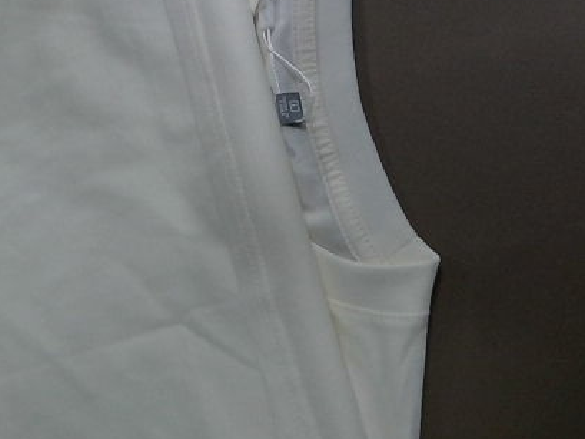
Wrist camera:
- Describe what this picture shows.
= A white garment with stitched seams and a small grey label inside its opening lies on a plain dark brown surface.
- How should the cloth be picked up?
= Pinch a fabric edge and lift gently.
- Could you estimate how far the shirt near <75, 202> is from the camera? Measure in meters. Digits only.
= 0.356
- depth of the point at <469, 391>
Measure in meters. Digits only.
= 0.269
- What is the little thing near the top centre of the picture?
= It is a small grey label with pale markings.
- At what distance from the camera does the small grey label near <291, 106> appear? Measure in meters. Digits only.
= 0.304
